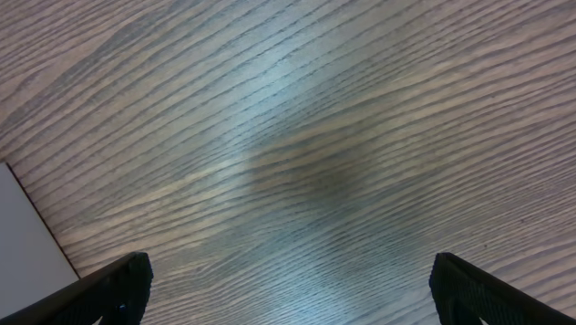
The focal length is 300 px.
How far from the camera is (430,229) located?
0.233 meters

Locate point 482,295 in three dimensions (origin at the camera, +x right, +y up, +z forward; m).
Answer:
(0.046, -0.032, 0.070)

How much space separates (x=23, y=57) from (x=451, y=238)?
35.7cm

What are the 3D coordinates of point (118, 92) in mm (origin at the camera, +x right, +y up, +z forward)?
(-128, 53, 222)

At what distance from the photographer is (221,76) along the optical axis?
218 millimetres

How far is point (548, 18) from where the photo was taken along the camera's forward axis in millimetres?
204

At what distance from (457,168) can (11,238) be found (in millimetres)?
332

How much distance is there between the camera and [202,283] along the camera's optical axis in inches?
9.70

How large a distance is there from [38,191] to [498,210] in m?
0.367

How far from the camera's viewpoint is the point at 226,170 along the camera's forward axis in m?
0.230

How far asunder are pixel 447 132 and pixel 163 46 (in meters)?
0.220

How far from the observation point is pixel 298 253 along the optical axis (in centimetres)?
23.9

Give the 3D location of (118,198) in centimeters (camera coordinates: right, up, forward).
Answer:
(-13.6, -2.9, 23.6)

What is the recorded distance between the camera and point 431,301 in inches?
9.58

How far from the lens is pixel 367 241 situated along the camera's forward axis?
0.236 meters

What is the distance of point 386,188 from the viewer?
22.8cm

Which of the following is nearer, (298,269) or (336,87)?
(336,87)

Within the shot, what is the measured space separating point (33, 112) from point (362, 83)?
0.830ft

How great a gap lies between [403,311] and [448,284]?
0.191 m

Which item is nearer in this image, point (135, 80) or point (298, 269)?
point (135, 80)
